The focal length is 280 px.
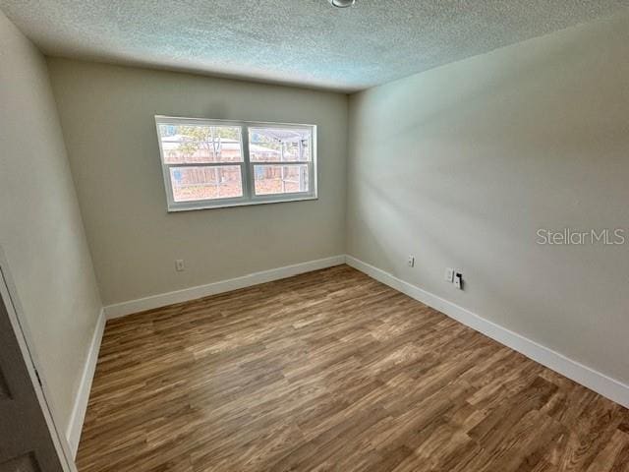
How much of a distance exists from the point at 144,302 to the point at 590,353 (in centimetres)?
369

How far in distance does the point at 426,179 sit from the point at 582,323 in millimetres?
1596

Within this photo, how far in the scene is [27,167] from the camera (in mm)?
1530

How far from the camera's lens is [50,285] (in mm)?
1572

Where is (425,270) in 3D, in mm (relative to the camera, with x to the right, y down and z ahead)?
(1145, 361, 2941)

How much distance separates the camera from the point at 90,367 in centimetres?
201

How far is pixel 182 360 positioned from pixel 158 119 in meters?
2.14

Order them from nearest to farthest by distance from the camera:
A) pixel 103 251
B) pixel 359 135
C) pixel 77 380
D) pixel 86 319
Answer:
pixel 77 380 → pixel 86 319 → pixel 103 251 → pixel 359 135

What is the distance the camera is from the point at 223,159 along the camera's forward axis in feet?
10.00

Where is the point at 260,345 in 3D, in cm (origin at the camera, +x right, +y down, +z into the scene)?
(-44, 91, 235)

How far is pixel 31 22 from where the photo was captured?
63.8 inches

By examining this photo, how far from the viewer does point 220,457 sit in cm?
147

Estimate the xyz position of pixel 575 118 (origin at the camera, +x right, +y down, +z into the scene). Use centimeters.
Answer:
(162, -73, 176)

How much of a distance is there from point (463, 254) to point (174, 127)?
9.75 ft

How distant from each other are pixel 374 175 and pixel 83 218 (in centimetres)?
295

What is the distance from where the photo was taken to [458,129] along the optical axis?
7.93 feet

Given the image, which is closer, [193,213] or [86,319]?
[86,319]

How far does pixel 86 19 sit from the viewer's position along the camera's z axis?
62.9 inches

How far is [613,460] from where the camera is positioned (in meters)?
1.44

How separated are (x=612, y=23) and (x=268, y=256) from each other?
129 inches

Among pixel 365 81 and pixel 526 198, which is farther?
pixel 365 81

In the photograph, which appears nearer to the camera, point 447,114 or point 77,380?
point 77,380

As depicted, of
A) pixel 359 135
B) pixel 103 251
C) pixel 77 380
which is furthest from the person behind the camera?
pixel 359 135
